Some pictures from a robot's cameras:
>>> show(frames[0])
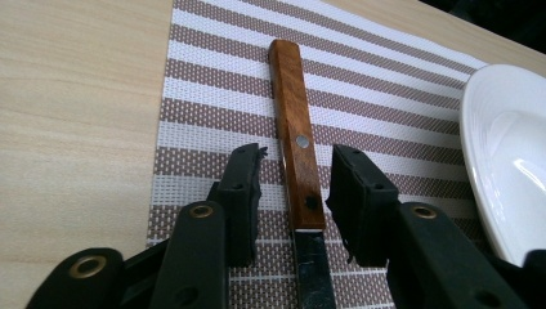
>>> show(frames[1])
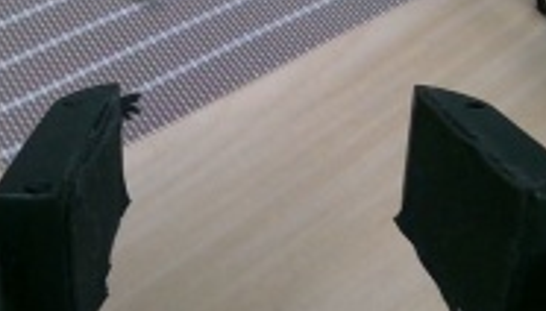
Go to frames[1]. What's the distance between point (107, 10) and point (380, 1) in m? From point (107, 10) to point (380, 1) it is 0.085 m.
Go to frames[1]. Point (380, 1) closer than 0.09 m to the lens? nope
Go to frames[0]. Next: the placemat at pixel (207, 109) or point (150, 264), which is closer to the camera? The placemat at pixel (207, 109) and point (150, 264) differ in depth, and the closer of them is point (150, 264).
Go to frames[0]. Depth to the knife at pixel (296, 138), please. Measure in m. Relative to the camera, the knife at pixel (296, 138) sits at a depth of 0.120 m.
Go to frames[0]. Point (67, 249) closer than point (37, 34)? yep
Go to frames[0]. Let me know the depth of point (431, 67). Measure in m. Relative to the camera, point (431, 67) sits at a depth of 0.215 m.
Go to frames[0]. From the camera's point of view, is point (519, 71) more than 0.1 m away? yep
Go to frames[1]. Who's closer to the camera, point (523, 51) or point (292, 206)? Comparing point (523, 51) with point (292, 206), the nearer to the camera is point (292, 206).
